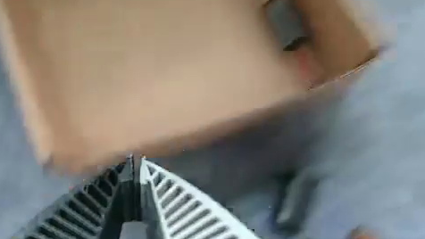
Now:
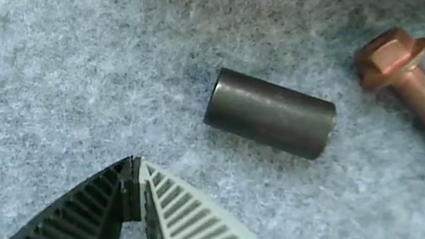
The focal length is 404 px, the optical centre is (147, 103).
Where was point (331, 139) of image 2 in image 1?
out of view
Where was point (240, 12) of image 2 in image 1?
hidden
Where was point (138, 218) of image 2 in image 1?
on the gripper
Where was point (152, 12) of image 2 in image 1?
hidden
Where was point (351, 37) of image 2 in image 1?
hidden
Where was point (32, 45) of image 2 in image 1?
hidden
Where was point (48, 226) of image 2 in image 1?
on the gripper
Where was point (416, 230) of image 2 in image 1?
out of view
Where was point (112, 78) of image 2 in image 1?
out of view
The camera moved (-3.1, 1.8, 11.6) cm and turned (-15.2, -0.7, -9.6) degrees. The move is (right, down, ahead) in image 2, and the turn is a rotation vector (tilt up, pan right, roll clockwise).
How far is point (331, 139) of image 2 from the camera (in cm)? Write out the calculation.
In image 1: out of view, so can't triangulate
Depth ~ 12.0 cm
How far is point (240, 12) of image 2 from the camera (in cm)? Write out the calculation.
In image 1: hidden, so can't triangulate
Depth ~ 12.0 cm
